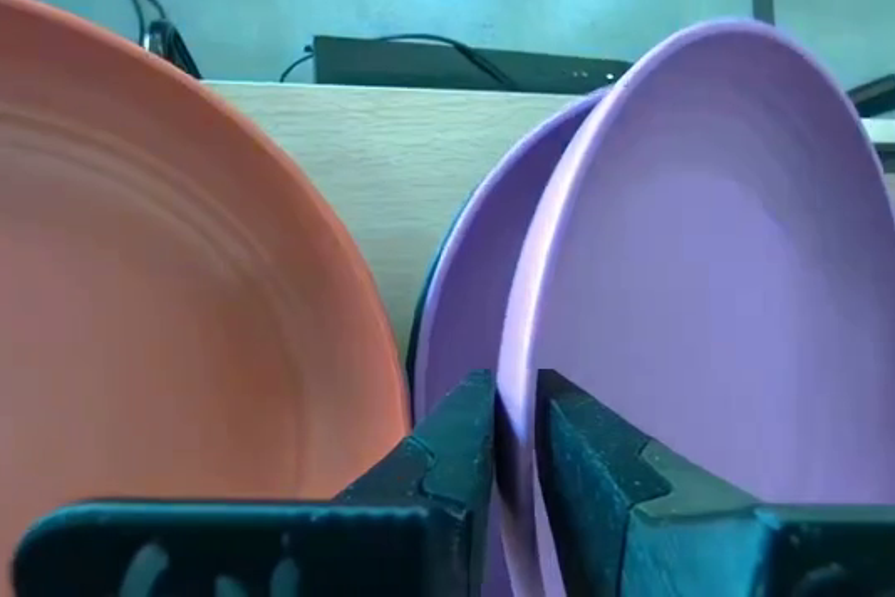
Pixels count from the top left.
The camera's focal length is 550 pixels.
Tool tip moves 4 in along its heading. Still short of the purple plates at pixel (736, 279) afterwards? no
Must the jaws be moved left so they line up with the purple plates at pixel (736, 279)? no
